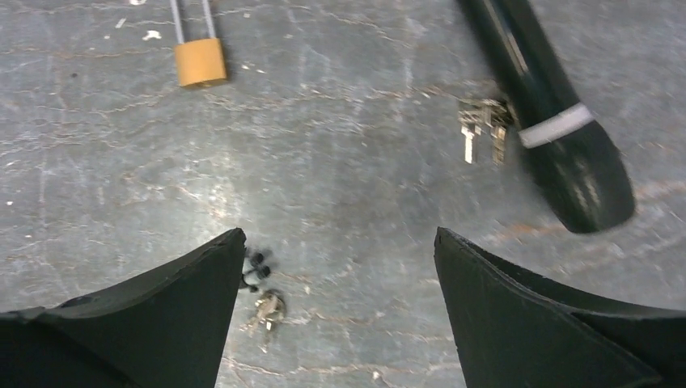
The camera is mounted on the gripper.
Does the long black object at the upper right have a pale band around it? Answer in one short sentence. Yes, it has a pale band around it.
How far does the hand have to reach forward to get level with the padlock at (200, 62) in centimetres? 11.9 centimeters
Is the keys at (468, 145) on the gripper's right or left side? Right
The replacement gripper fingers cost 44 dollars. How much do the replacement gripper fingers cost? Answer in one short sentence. They cost 44 dollars.
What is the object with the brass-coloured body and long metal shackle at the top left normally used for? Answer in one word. Locking
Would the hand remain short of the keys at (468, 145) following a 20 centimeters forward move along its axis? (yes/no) No
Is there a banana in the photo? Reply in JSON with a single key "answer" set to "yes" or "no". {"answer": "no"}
